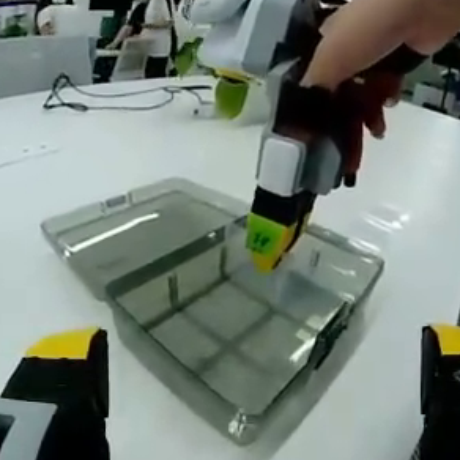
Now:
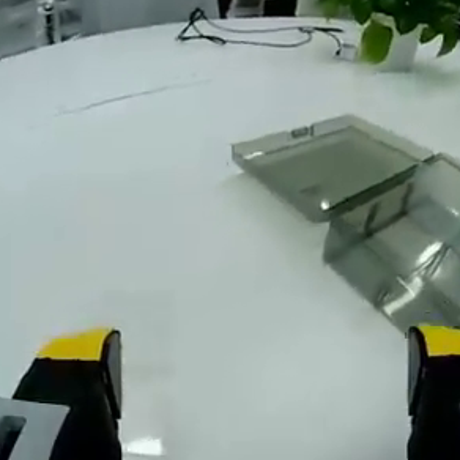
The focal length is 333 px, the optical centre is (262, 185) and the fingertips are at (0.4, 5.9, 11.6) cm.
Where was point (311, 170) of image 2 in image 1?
[118, 242]
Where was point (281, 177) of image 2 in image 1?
[83, 252]
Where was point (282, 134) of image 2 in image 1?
[96, 205]
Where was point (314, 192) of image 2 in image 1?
[110, 268]
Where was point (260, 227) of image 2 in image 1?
[64, 305]
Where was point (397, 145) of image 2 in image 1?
[221, 205]
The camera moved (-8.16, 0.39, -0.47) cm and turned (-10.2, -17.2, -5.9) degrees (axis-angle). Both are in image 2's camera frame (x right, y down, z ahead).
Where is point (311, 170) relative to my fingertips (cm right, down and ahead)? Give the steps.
Same point in image 1: (118, 242)
Lens distortion: too large to triangulate
Depth ~ 27.6 cm
Right of the camera = (x - centre x) * depth / focal length = (311 - 262) * 27.6 / 333 = 4.1 cm
Down from the camera = (y - centre y) * depth / focal length = (170 - 185) * 27.6 / 333 = -1.2 cm
Offset = (right, down, depth) - fingertips = (4.1, -1.2, 27.6) - (0.4, 5.9, 11.6) = (3.7, -7.1, 16.0) cm
Between the fingers? no
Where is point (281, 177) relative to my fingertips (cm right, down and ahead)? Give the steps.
Same point in image 1: (83, 252)
Lens distortion: too large to triangulate
Depth ~ 26.3 cm
Right of the camera = (x - centre x) * depth / focal length = (281 - 262) * 26.3 / 333 = 1.5 cm
Down from the camera = (y - centre y) * depth / focal length = (177 - 185) * 26.3 / 333 = -0.6 cm
Offset = (right, down, depth) - fingertips = (1.5, -0.6, 26.3) - (0.4, 5.9, 11.6) = (1.1, -6.5, 14.7) cm
Between the fingers? no
